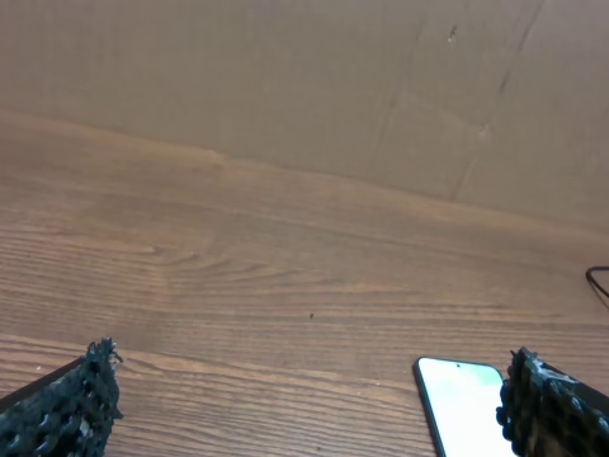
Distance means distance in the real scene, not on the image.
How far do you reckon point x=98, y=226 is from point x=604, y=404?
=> 41.3 cm
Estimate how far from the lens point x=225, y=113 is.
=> 58.0 cm
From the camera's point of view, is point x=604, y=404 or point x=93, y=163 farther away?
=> Point x=93, y=163
